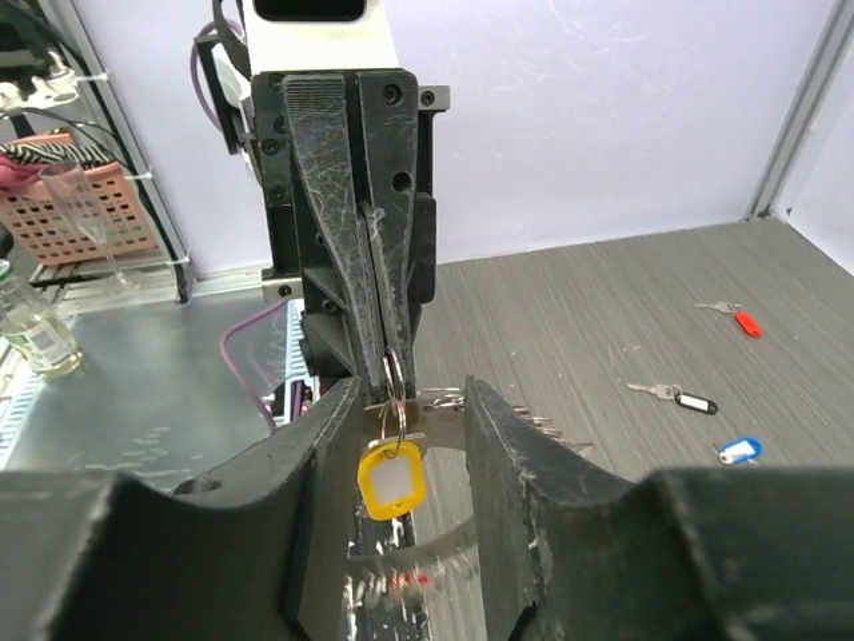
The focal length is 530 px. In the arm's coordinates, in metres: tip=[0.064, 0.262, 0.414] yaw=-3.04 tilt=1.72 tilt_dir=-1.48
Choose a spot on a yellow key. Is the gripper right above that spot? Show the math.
Yellow key: pixel (390, 480)
Going straight down, the gripper lands at: (418, 459)
Offset right in the picture: about -0.010 m
Offset up in the picture: about -0.004 m
Picture right, in the arm's axes = (cos(yaw), sin(yaw)) = (cos(-3.04), sin(-3.04)) = (-0.995, -0.101)
Picture up, in the arm's axes = (-sin(yaw), cos(yaw)) = (0.101, -0.995)
Move = offset right * picture right + offset up * picture up = -0.010 * (-0.995, -0.101) + (-0.004) * (0.101, -0.995) = (0.010, 0.005) m
Goal = tip + move = (0.064, 0.262) + (0.010, 0.005) = (0.074, 0.267) m
Length of the move = sqrt(0.010^2 + 0.005^2) = 0.011 m
Lined up (within 0.02 m)? 0.011 < 0.02, so yes
